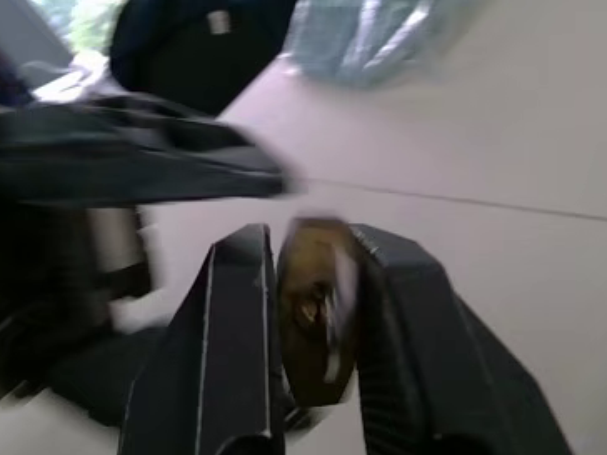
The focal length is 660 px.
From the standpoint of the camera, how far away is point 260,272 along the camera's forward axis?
7.8cm

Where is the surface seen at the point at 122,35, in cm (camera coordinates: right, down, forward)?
(-27.7, -29.3, 98.5)

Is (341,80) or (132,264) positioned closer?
(132,264)

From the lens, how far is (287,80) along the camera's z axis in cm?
61.7

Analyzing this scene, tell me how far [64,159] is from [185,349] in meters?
0.067

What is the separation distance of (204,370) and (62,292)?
8.6cm

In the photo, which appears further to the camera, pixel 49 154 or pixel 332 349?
pixel 49 154

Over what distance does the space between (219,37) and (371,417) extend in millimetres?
902

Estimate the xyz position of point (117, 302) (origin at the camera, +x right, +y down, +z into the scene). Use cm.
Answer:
(-4.3, 1.7, 15.1)

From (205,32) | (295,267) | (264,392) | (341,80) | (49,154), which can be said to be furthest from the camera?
(205,32)

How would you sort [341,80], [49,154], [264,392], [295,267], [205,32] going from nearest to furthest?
[264,392]
[295,267]
[49,154]
[341,80]
[205,32]

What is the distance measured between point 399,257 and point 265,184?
0.034 metres

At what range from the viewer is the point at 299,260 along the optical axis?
0.089 m

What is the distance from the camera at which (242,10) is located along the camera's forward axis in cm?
89.7

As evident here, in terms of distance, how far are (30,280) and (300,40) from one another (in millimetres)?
464

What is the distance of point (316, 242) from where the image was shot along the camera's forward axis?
0.089 m

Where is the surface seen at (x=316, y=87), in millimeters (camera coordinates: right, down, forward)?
(10, -120, 566)

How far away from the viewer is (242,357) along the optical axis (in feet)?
0.218

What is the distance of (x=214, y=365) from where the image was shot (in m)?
0.066

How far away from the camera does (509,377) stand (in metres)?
0.069

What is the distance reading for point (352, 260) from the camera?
0.283 feet

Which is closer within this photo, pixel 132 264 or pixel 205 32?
pixel 132 264

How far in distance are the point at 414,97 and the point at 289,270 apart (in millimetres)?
392
